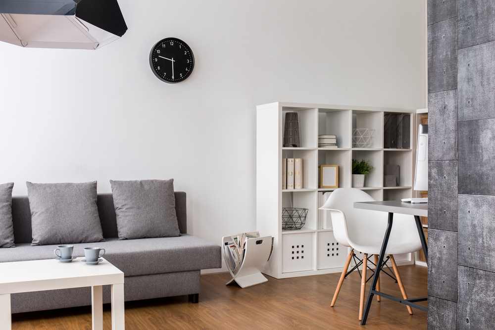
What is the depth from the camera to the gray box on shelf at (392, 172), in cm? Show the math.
Edge pixels: (390, 164), (390, 186)
Actual size parallel to the image plane ≈ 22.3 cm
Size in the image = 186 − 164 = 22 px
Focal length ≈ 450 px
Distance = focal length × actual size / size in the image = 450 × 22.3 / 22 = 456.1 cm
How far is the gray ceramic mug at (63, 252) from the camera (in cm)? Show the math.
Edge pixels: (54, 252), (72, 252)
Actual size parallel to the image plane ≈ 9.4 cm
Size in the image = 72 − 54 = 18 px
Distance = focal length × actual size / size in the image = 450 × 9.4 / 18 = 235.0 cm
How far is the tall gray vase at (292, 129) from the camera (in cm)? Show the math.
Edge pixels: (291, 112), (291, 146)
Actual size parallel to the image plane ≈ 31.9 cm
Size in the image = 146 − 112 = 34 px
Distance = focal length × actual size / size in the image = 450 × 31.9 / 34 = 422.2 cm
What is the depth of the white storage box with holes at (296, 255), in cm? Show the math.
Edge pixels: (297, 233), (297, 271)
Actual size parallel to the image plane ≈ 34.3 cm
Size in the image = 271 − 233 = 38 px
Distance = focal length × actual size / size in the image = 450 × 34.3 / 38 = 406.2 cm
